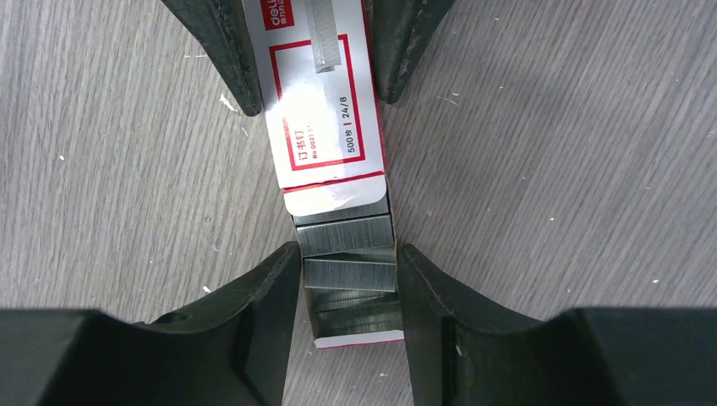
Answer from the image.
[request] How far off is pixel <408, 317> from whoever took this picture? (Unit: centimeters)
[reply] Its depth is about 11.4 centimeters.
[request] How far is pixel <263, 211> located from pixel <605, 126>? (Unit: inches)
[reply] 5.4 inches or so.
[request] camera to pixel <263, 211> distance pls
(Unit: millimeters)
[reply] The camera is 148 millimeters from pixel <263, 211>.
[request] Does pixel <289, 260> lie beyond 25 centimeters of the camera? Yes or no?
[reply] No.
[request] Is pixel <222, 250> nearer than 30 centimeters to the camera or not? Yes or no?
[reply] Yes.
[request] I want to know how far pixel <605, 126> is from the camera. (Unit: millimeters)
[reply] 137 millimeters or so.
